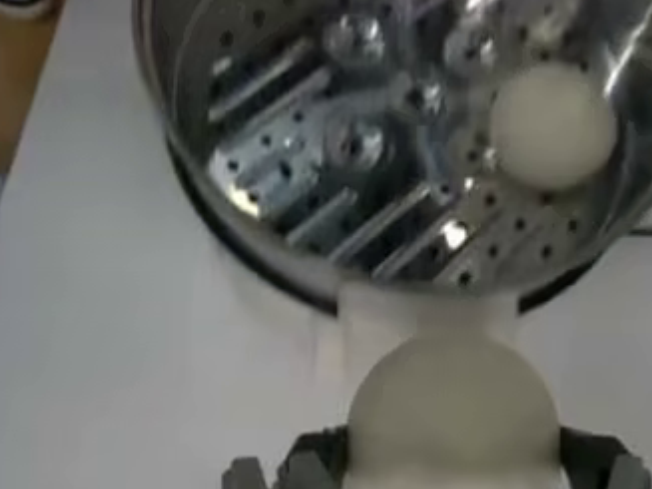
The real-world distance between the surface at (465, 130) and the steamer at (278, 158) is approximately 0.11 meters.
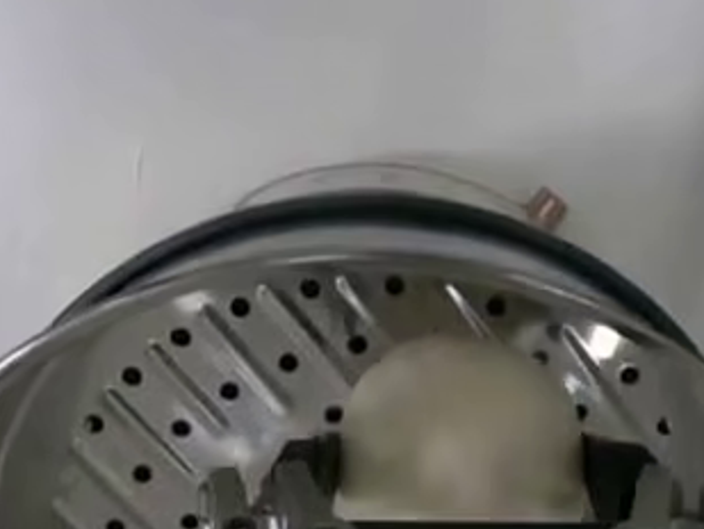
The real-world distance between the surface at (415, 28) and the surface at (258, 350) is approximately 0.20 meters.
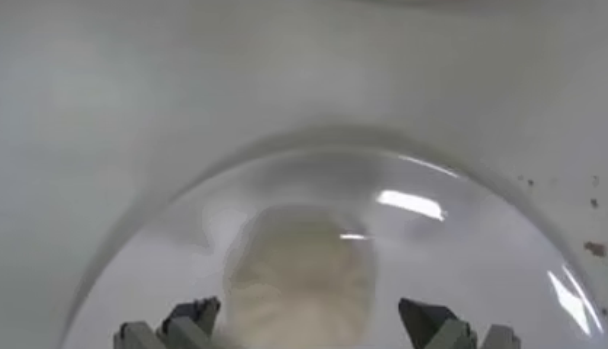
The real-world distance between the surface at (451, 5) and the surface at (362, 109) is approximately 0.10 meters.
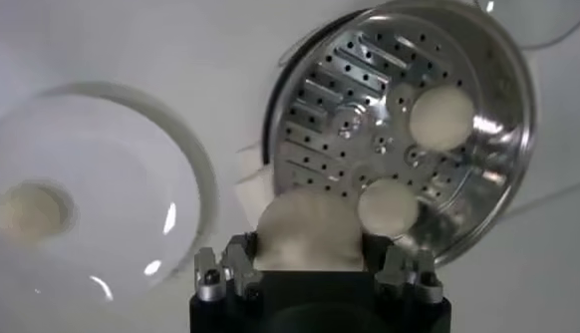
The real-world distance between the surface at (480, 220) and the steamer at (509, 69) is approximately 0.17 meters.
